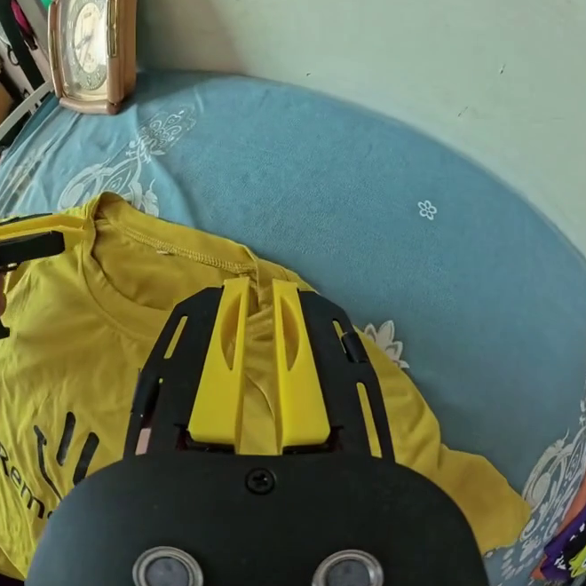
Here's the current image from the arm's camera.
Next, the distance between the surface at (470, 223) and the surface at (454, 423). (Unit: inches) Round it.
~8 inches

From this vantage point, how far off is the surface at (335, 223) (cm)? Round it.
~24 centimetres

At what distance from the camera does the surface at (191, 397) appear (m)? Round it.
~0.06 metres

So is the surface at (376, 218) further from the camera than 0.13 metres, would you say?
yes

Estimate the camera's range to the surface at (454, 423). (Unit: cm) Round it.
~18 centimetres

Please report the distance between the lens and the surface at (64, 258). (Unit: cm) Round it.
~23 centimetres

